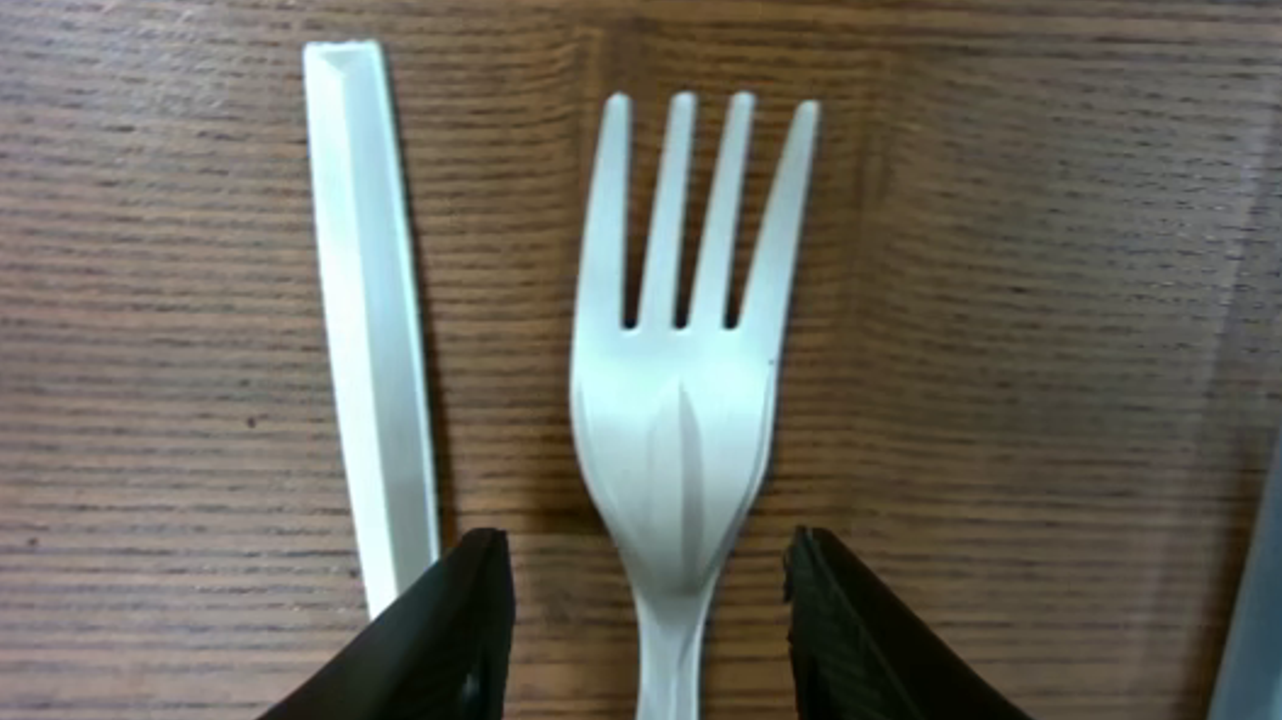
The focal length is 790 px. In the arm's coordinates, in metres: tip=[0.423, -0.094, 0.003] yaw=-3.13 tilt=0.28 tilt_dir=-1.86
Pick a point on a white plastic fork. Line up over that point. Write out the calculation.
White plastic fork: at (670, 383)
Where the gripper would land: (644, 523)
Offset right in the picture ≈ 0.003 m
Offset up in the picture ≈ 0.019 m
Picture right, in the arm's axes = (cos(yaw), sin(yaw)) = (cos(-3.13), sin(-3.13)) = (-1.000, -0.012)
Picture up, in the arm's axes = (-sin(yaw), cos(yaw)) = (0.012, -1.000)
Move = offset right × picture right + offset up × picture up = 0.003 × (-1.000, -0.012) + 0.019 × (0.012, -1.000) = (-0.003, -0.019) m
Goal = tip + move = (0.423, -0.094) + (-0.003, -0.019) = (0.420, -0.113) m
Length of the move = √((-0.003)² + (-0.019)²) = 0.019 m
Lined up before the move (within 0.02 m)? 0.019 < 0.02, so yes
